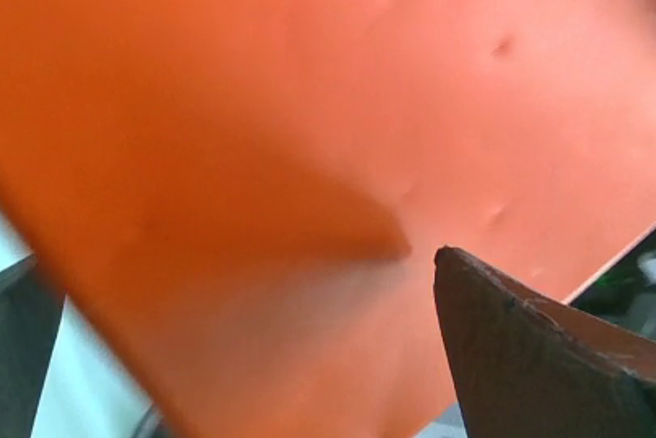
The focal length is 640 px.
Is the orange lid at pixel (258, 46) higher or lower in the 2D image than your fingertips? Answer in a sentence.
The orange lid at pixel (258, 46) is higher in the 2D image.
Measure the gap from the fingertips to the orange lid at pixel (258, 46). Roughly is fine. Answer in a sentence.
The fingertips are 0.05 m from the orange lid at pixel (258, 46).
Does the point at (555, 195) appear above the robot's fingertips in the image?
Yes.
